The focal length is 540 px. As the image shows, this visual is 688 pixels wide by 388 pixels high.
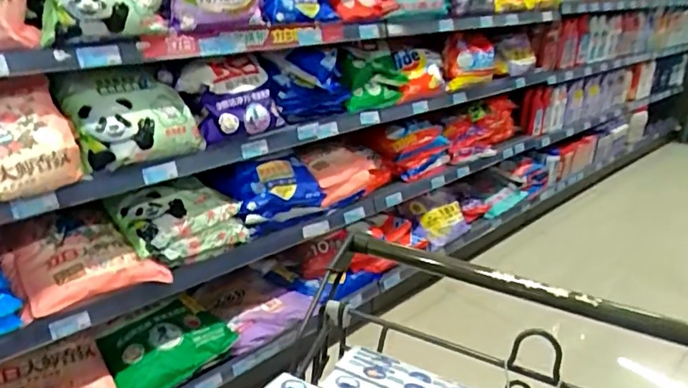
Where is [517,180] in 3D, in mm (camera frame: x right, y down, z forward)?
(729, -59, 2267)

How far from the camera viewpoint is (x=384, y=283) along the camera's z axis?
6.009 feet

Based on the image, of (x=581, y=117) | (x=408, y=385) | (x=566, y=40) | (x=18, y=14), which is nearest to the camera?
(x=408, y=385)

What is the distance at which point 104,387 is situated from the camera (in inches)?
50.54

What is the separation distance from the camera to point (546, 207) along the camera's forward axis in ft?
7.935

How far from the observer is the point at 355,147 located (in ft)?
6.472

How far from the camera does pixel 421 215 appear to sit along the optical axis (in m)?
1.926

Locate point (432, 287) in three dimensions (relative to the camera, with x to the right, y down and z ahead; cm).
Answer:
(33.3, 35.2, 203.5)

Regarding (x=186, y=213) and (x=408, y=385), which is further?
(x=186, y=213)

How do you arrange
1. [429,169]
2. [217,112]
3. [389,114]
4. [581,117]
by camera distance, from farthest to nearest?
[581,117]
[429,169]
[389,114]
[217,112]

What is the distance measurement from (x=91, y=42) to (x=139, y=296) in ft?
1.861

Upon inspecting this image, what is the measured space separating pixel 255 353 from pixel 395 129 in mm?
832

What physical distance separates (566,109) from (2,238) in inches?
81.48

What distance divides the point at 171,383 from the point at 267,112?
2.370 feet

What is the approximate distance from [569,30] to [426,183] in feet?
2.817

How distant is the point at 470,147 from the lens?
75.95 inches

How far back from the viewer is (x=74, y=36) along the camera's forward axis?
1.043m

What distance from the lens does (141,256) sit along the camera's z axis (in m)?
1.262

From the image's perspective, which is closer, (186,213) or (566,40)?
(186,213)

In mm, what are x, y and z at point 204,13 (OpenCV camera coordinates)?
(-320, -411, 1234)

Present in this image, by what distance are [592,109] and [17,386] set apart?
236.5 centimetres

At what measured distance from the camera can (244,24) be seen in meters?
1.211

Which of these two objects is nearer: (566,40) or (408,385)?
(408,385)
